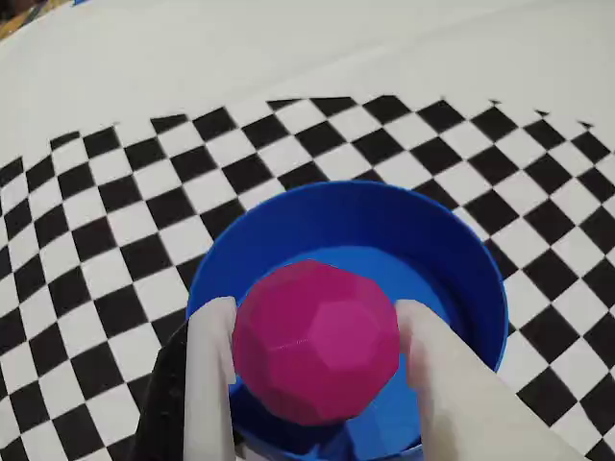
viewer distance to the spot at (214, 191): 237 mm.
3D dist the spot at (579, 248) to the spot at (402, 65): 146 mm.
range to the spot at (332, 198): 192 mm.
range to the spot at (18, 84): 293 mm.
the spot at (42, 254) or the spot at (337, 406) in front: The spot at (337, 406).
